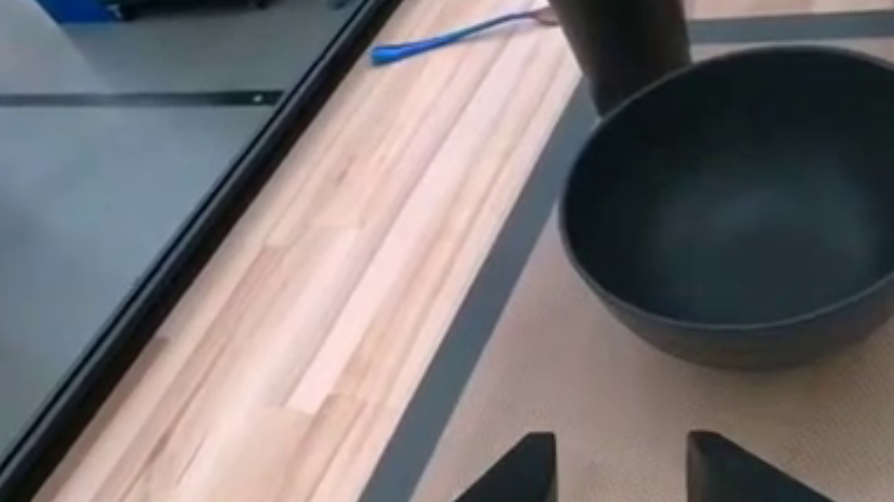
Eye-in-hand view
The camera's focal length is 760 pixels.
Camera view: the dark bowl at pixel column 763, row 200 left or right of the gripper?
right
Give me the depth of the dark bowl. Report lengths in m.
0.350 m
